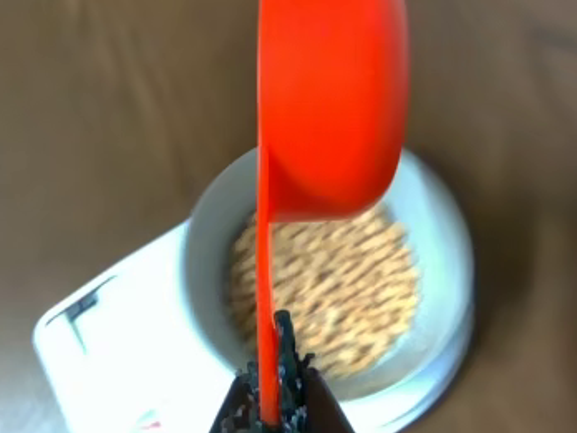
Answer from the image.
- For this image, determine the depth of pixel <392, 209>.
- 26.5 cm or so.
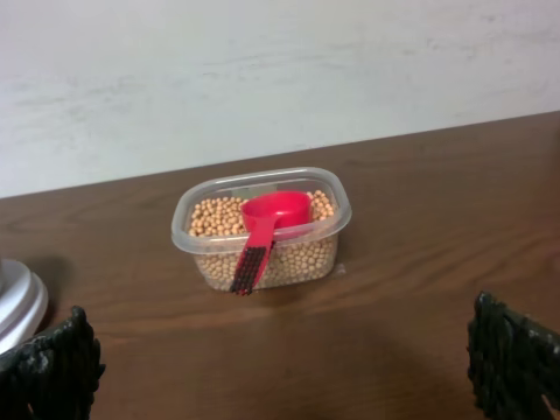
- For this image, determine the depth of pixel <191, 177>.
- 58.7 cm or so.
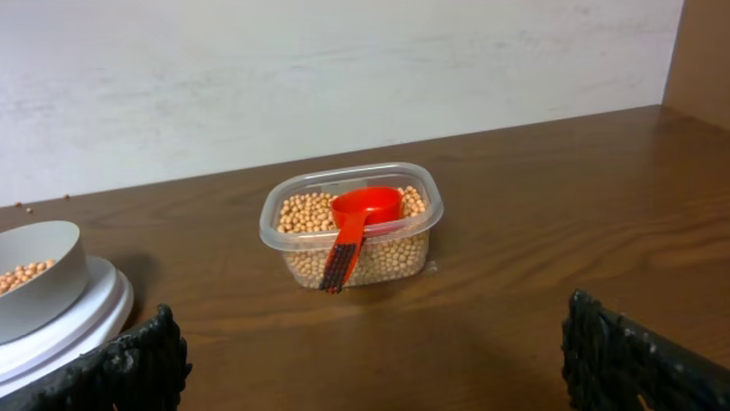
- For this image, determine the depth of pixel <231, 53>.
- 53.1 cm or so.
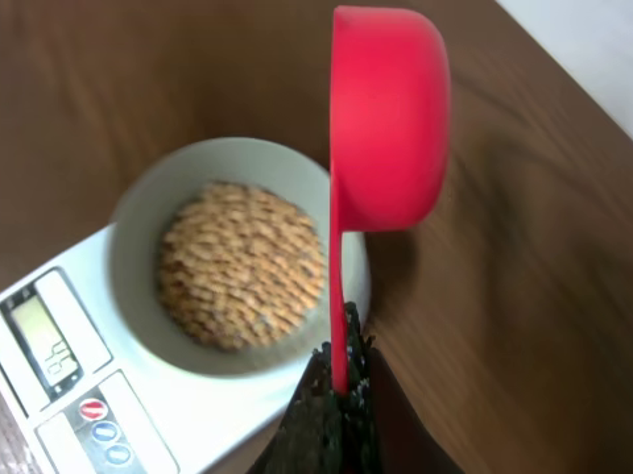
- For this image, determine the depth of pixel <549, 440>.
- 26.7 cm or so.
